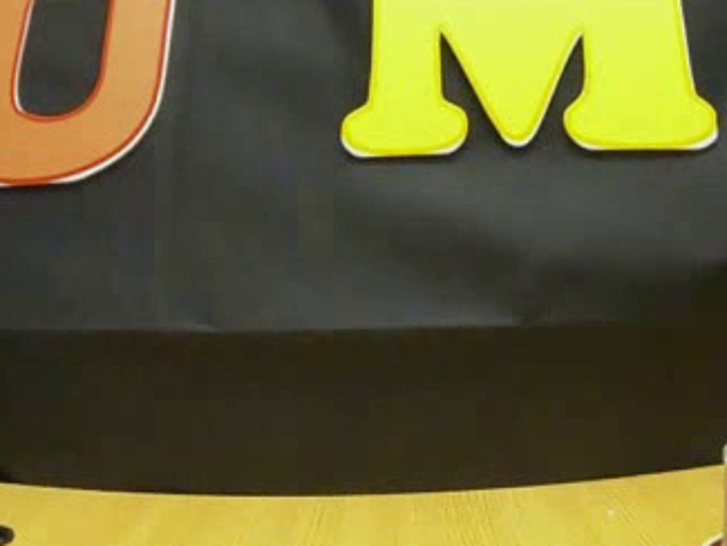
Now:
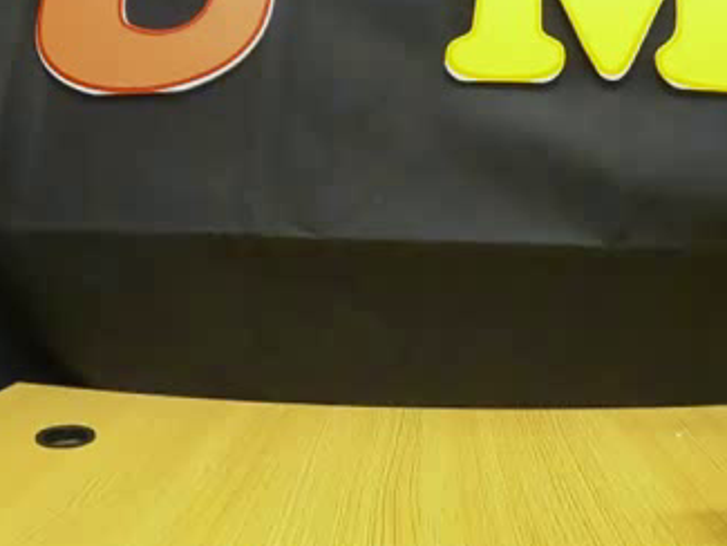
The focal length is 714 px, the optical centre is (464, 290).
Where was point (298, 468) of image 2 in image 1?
out of view
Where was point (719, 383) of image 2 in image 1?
[650, 459]
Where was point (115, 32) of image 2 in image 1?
[8, 119]
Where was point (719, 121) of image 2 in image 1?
[635, 182]
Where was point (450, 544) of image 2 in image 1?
out of view
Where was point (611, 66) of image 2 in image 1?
[517, 129]
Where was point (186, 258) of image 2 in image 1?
[91, 353]
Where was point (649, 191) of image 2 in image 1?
[564, 260]
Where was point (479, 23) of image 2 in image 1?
[376, 92]
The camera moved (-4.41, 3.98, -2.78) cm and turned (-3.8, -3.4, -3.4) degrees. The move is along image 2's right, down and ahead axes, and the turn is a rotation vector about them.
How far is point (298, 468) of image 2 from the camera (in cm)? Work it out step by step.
Match in image 1: out of view, so can't triangulate
Depth: about 51.4 cm
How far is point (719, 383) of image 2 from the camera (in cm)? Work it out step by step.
Match in image 1: (650, 459)
Lens distortion: too large to triangulate
Depth: about 68.9 cm
